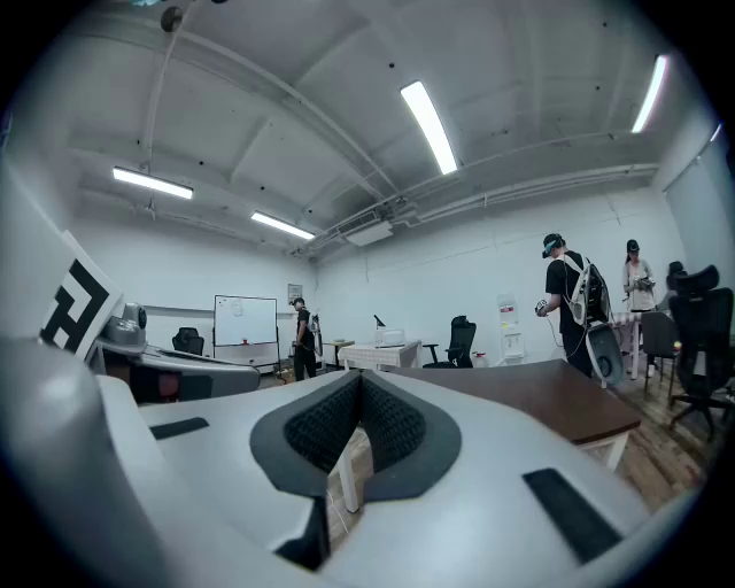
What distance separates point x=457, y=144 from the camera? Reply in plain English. The camera sees point x=457, y=144 at a depth of 2.11 m.
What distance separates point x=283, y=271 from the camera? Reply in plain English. The camera sees point x=283, y=271 at a depth of 4.00 m.
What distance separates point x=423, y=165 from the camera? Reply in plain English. The camera sees point x=423, y=165 at a depth of 2.47 m.
